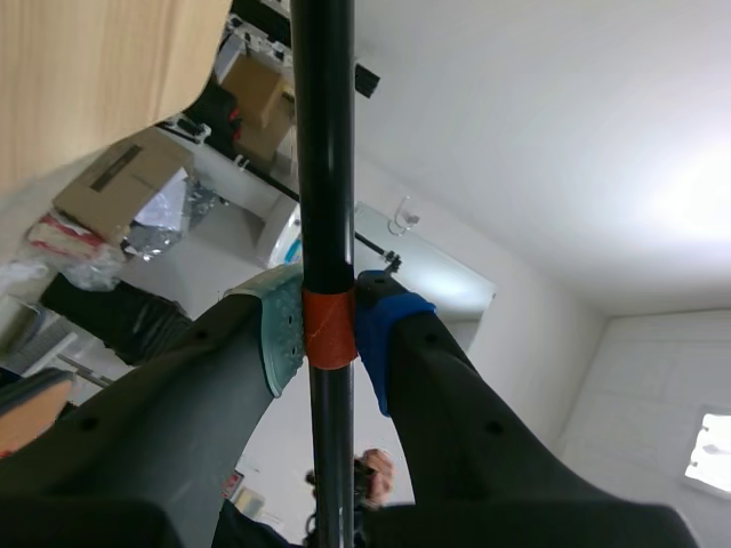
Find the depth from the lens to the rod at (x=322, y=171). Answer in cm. 10.0
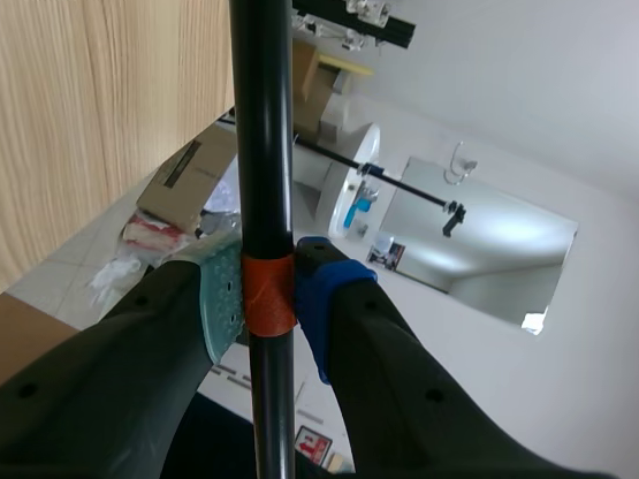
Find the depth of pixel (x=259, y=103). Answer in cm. 9.7
